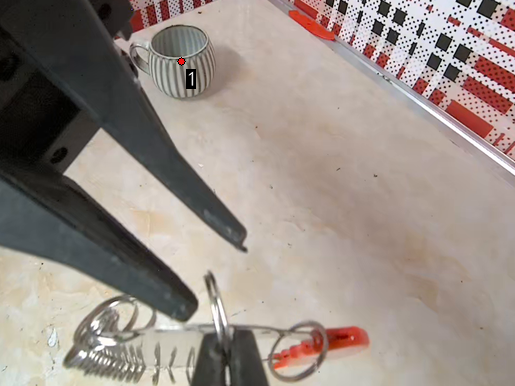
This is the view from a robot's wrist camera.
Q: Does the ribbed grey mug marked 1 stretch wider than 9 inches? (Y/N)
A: N.
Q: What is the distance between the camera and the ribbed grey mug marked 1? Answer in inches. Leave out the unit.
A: 19.3
